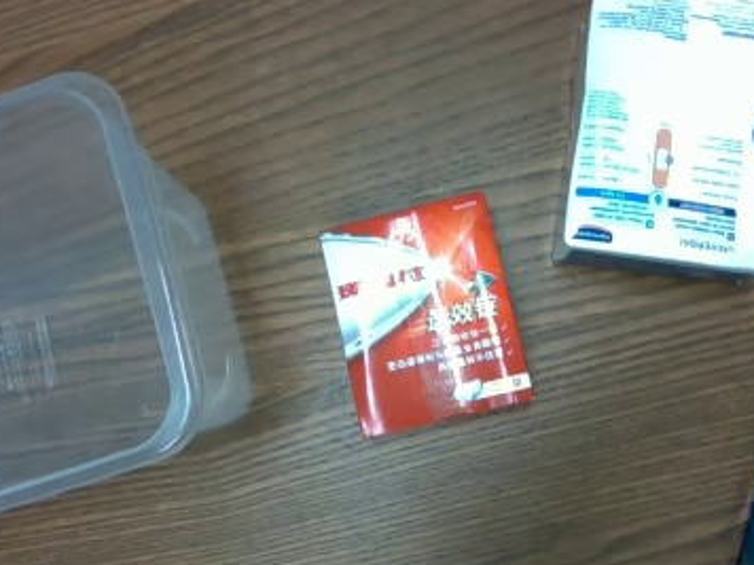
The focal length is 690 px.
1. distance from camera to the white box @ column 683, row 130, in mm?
262 millimeters
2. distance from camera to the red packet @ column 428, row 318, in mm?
275 millimeters
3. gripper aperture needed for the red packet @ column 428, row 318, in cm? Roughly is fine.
7 centimeters
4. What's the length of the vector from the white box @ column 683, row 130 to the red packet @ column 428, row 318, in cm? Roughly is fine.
12 centimeters
